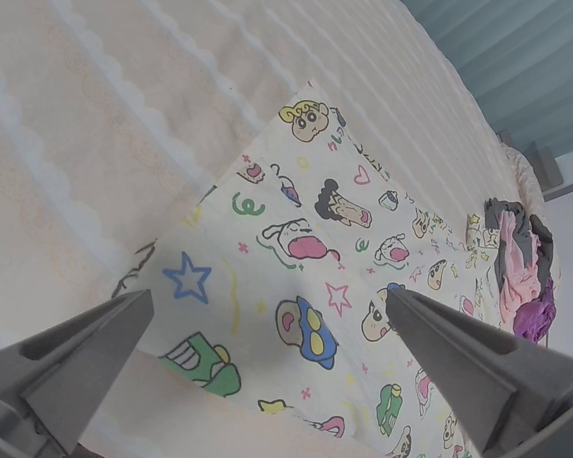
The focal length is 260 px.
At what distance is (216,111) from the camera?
0.606 ft

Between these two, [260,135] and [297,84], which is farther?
[297,84]

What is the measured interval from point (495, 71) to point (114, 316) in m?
1.731

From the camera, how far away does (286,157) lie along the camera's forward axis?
213 millimetres

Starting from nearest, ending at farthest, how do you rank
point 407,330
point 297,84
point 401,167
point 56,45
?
point 407,330
point 56,45
point 297,84
point 401,167

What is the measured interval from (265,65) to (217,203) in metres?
0.164

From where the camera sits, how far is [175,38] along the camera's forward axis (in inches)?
6.75

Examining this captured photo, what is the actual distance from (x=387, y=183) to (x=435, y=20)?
1340 millimetres

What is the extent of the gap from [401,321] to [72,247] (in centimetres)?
15.8

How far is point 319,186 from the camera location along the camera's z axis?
228 millimetres

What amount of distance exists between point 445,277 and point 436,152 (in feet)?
0.804

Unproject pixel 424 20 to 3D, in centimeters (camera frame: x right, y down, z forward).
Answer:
(74.6, -101.9, 95.7)

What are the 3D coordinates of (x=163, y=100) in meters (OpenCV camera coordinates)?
(-0.090, -0.091, 0.159)

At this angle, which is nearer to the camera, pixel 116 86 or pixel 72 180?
pixel 72 180

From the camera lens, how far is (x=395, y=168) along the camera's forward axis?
322 millimetres

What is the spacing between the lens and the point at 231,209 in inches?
6.71

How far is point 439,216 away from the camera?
37.0 cm

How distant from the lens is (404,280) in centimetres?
27.0

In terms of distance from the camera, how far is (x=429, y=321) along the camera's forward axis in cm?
7.6

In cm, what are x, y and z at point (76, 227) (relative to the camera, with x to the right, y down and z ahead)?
(-11.3, 0.4, 11.5)

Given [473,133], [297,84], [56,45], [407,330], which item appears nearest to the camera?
[407,330]

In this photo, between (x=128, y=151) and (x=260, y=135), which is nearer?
(x=128, y=151)

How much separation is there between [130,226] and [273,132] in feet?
0.455
